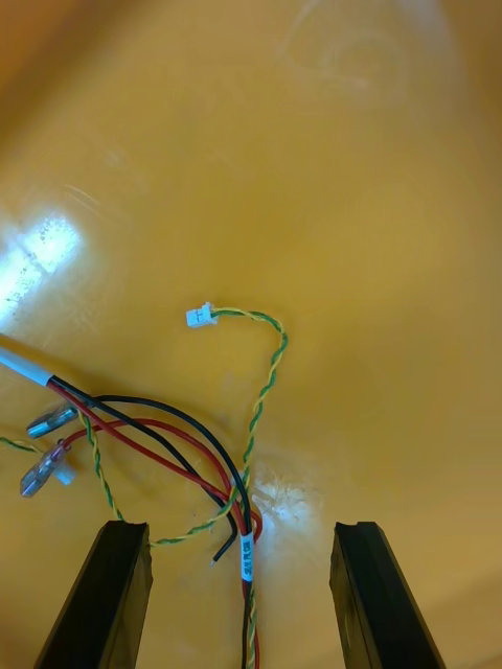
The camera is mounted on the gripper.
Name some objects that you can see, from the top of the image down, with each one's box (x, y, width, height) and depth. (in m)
- white wire connector: [186, 302, 32, 26], 0.124 m
- yellow green twisted wire: [0, 437, 43, 16], 0.143 m
- white wire connector: [53, 462, 23, 24], 0.146 m
- black wire: [242, 581, 9, 88], 0.161 m

